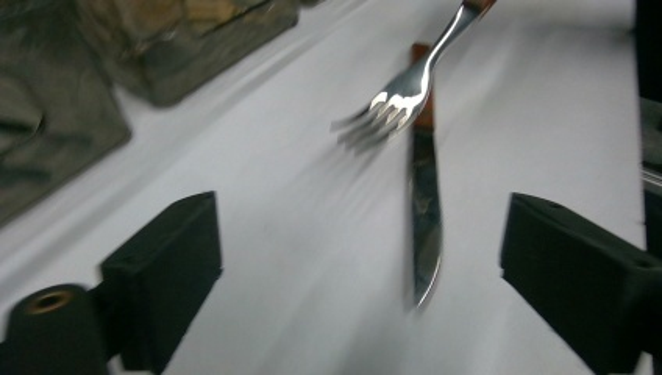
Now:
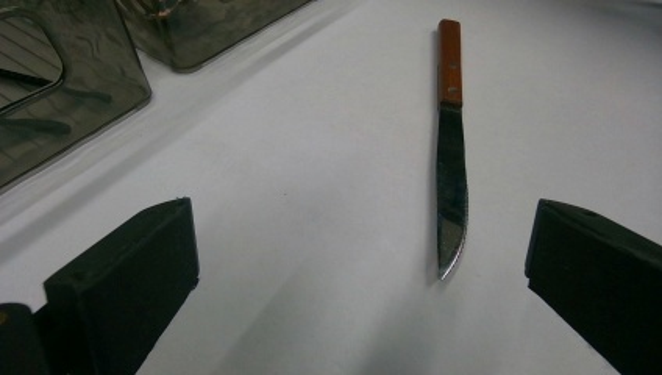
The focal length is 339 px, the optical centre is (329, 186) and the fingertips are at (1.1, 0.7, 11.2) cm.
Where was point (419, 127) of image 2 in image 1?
[393, 152]
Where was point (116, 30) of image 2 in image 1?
[93, 72]
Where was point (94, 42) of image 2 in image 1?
[72, 86]
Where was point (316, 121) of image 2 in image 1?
[294, 151]
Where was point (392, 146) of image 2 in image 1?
[368, 173]
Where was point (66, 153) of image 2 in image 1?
[47, 196]
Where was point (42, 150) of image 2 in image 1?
[24, 196]
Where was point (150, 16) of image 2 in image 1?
[127, 53]
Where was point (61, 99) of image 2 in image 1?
[41, 145]
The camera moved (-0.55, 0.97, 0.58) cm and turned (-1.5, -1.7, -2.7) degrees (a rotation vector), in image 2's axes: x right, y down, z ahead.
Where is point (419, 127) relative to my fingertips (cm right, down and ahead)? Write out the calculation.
Match in image 1: (393, 152)
Lens distortion: small
Without the rotation = (393, 152) rotated by (1.5, 1.7, 2.7) degrees = (405, 146)
Parallax in y = 146 - 127 = 19 px
Pixels from centre = 146 - 186 = -40 px
Depth = (focal length · move down - pixels from centre · move ahead) / parallax = (339 · 0.97 - (-40) · 0.58) / 19 = (328.83 - (-23.2)) / 19 = 352.03 / 19 = 18.5 cm
Right of the camera = (x - centre x) · depth / focal length = (419 - 329) · 18.5 / 339 = 4.9 cm
Down from the camera = (y - centre y) · depth / focal length = (127 - 186) · 18.5 / 339 = -3.2 cm
Offset = (right, down, depth) - fingertips = (4.9, -3.2, 18.5) - (1.1, 0.7, 11.2) = (3.8, -3.9, 7.3) cm
Between the fingers? no
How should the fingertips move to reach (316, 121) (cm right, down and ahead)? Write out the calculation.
Match in image 1: (294, 151)
Lens distortion: small
Without the rotation = (294, 151) rotated by (1.5, 1.7, 2.7) degrees = (306, 141)
Parallax in y = 141 - 121 = 20 px
Pixels from centre = 141 - 186 = -45 px
Depth = (focal length · move down - pixels from centre · move ahead) / parallax = (339 · 0.97 - (-45) · 0.58) / 20 = (328.83 - (-26.1)) / 20 = 354.93 / 20 = 17.7 cm
Right of the camera = (x - centre x) · depth / focal length = (316 - 329) · 17.7 / 339 = -0.7 cm
Down from the camera = (y - centre y) · depth / focal length = (121 - 186) · 17.7 / 339 = -3.4 cm
Offset = (right, down, depth) - fingertips = (-0.7, -3.4, 17.7) - (1.1, 0.7, 11.2) = (-1.8, -4.1, 6.5) cm
Between the fingers? no
